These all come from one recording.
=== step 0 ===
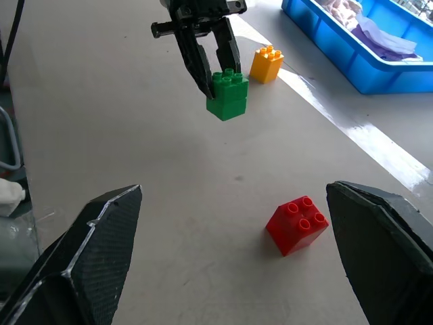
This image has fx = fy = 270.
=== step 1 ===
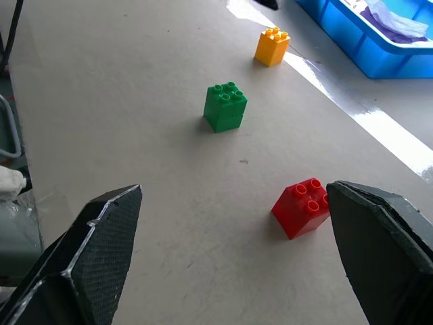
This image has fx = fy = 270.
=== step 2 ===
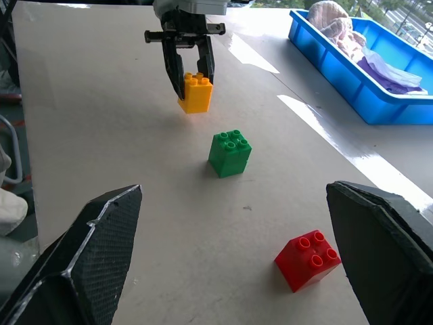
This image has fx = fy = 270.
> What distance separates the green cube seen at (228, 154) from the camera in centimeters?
about 26.0 centimetres
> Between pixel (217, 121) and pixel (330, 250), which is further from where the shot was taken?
pixel (217, 121)
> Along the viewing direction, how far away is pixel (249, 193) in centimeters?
about 27.2 centimetres
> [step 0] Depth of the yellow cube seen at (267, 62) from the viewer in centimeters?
about 35.2 centimetres
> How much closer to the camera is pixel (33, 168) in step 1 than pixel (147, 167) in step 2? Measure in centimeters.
5.5 centimetres
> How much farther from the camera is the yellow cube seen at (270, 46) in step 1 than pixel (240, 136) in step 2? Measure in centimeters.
7.0 centimetres
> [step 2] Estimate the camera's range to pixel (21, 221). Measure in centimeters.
about 85.1 centimetres
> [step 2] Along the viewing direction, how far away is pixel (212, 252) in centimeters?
about 22.3 centimetres
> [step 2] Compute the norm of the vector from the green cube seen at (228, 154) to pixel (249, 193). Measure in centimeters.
about 4.6 centimetres
